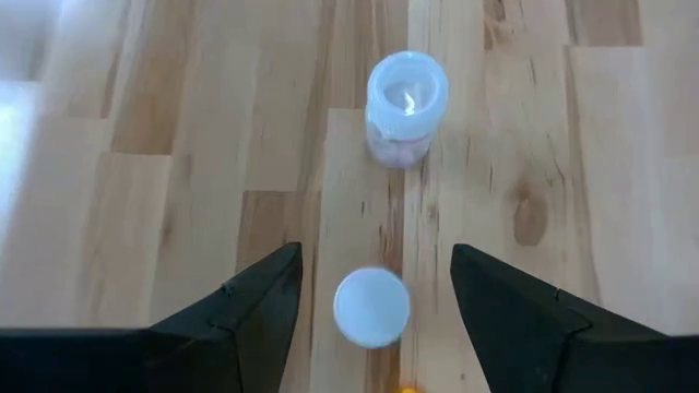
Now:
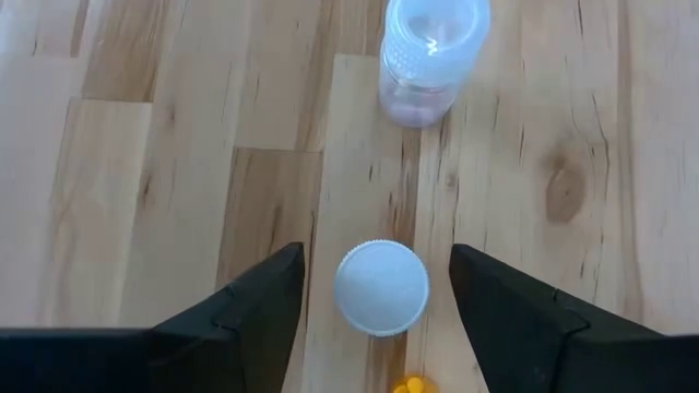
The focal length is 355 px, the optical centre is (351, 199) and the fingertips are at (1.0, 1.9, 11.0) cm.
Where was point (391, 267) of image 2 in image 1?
[379, 290]
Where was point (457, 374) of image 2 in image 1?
[445, 385]
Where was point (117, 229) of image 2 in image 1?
[143, 265]
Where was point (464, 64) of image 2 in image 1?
[433, 123]
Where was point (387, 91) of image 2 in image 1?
[373, 141]
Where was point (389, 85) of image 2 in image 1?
[374, 137]
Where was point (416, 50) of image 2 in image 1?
[393, 114]
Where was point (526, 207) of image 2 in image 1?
[498, 233]
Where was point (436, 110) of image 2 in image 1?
[416, 154]
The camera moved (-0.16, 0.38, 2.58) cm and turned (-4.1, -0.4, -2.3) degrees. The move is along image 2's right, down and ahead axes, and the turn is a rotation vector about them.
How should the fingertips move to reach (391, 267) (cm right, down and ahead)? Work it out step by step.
Same point in image 1: (379, 290)
Lens distortion: small
Corrected for the turn = (379, 290) rotated by (4.1, 0.4, 2.3) degrees = (378, 264)
Shift in x = 378 - 391 = -13 px
Pixels from centre = 378 - 351 = 27 px
Depth = (focal length × move right - pixels from centre × move ahead) / shift = (355 × (-0.16) - 27 × 2.58) / (-13) = (-56.8 - 69.66) / (-13) = -126.46 / (-13) = 9.7 cm
Right of the camera = (x - centre x) × depth / focal length = (391 - 351) × 9.7 / 355 = 1.1 cm
Down from the camera = (y - centre y) × depth / focal length = (267 - 199) × 9.7 / 355 = 1.9 cm
From the fingertips = (right, down, depth) - fingertips = (1.1, 1.9, 9.7) - (1.0, 1.9, 11.0) = (0.1, 0.0, -1.3) cm
Between the fingers? yes
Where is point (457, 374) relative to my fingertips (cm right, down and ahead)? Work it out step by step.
Same point in image 1: (445, 385)
Lens distortion: small
Corrected for the turn = (445, 385) rotated by (4.1, 0.4, 2.3) degrees = (438, 358)
Shift in x = 438 - 457 = -19 px
Pixels from centre = 438 - 351 = 87 px
Depth = (focal length × move right - pixels from centre × move ahead) / shift = (355 × (-0.16) - 87 × 2.58) / (-19) = (-56.8 - 224.46) / (-19) = -281.26 / (-19) = 14.8 cm
Right of the camera = (x - centre x) × depth / focal length = (457 - 351) × 14.8 / 355 = 4.4 cm
Down from the camera = (y - centre y) × depth / focal length = (374 - 199) × 14.8 / 355 = 7.3 cm
From the fingertips = (right, down, depth) - fingertips = (4.4, 7.3, 14.8) - (1.0, 1.9, 11.0) = (3.4, 5.4, 3.8) cm
Between the fingers? no
